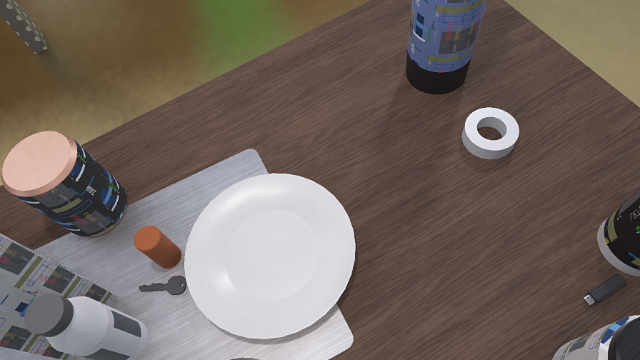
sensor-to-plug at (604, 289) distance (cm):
41.7
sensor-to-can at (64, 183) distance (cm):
42.3
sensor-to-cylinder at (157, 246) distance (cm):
43.5
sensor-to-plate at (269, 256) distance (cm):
47.0
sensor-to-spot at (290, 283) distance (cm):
45.4
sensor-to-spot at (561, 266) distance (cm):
43.9
